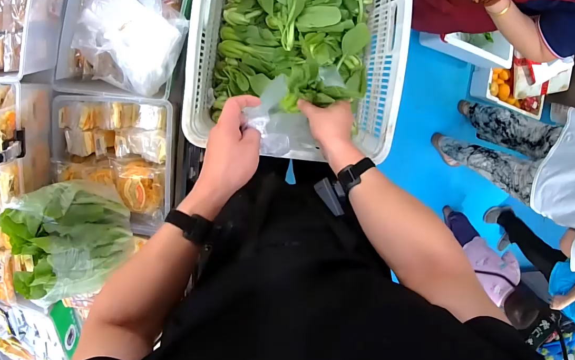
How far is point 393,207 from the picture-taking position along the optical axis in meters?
0.452

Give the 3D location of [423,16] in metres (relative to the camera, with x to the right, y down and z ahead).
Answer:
(0.430, -0.499, 0.849)

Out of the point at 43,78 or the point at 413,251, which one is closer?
the point at 413,251

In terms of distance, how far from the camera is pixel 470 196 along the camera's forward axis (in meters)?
1.743

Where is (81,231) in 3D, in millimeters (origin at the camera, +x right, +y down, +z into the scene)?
(-389, 101, 520)

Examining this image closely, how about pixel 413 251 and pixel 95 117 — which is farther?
pixel 95 117

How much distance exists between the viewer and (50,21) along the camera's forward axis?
1.605 ft

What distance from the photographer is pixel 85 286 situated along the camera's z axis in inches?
22.09

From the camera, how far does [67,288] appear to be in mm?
525

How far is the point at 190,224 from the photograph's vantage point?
40.9 cm

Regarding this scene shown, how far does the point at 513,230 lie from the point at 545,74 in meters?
1.052

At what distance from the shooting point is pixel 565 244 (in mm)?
730

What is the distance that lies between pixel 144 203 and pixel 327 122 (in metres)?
0.434

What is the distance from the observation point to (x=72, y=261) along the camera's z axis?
505mm

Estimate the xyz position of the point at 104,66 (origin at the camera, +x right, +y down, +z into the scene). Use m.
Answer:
(-0.406, -0.253, 0.606)

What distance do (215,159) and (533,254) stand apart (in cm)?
213.3

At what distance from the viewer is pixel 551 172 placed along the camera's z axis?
83.9cm

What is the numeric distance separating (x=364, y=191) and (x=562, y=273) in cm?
153.2

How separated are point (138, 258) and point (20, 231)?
0.917 ft

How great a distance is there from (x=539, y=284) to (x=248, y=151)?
5.818ft

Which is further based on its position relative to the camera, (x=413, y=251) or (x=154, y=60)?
(x=154, y=60)
